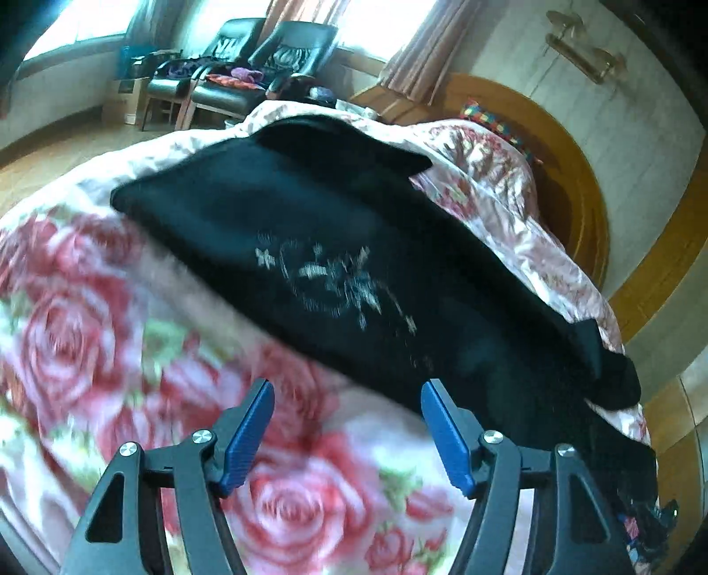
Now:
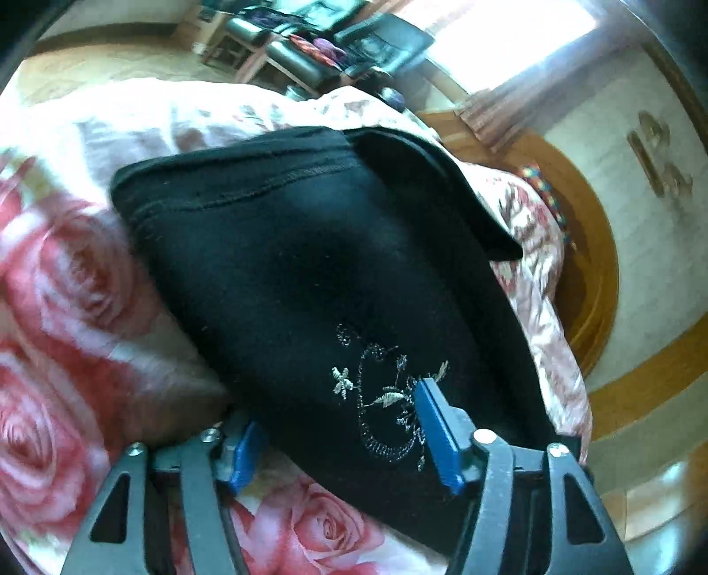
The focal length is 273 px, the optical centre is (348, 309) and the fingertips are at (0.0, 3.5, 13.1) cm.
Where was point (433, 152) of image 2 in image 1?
[323, 120]
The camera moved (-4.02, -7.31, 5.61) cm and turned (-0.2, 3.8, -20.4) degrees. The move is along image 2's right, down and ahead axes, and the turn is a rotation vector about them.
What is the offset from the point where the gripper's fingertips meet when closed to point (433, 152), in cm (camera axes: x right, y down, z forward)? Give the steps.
Same point in image 1: (323, 120)
Lens distortion: too large to triangulate
Estimated depth ~ 17.0 cm
Right of the camera ~ 6.3 cm
Down from the camera ~ -11.6 cm
Offset = (right, down, depth) - fingertips = (6.3, -11.6, 17.0) - (0.0, 3.5, 13.1) = (6.3, -15.1, 3.9) cm
Is that point where the fingertips would close? no
